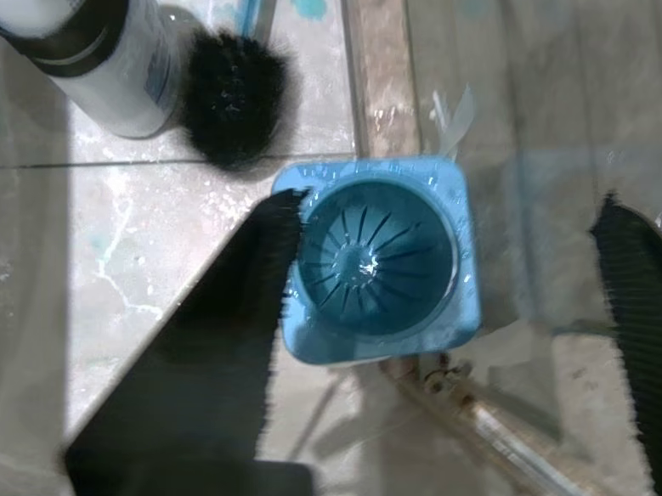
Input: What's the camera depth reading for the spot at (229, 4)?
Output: About 43.8 centimeters from the camera.
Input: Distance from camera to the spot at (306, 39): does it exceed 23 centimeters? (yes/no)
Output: yes
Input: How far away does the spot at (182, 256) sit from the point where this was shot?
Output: I'd say 43.3 centimeters.
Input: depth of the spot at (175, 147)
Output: Estimated at 43.5 centimeters.
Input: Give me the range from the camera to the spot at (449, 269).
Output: 27.1 centimeters, roughly.
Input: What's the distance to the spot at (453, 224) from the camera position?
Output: About 27.2 centimeters from the camera.
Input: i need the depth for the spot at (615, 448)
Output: Estimated at 41.2 centimeters.
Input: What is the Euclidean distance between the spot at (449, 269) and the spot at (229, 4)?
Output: Looks like 29.8 centimeters.
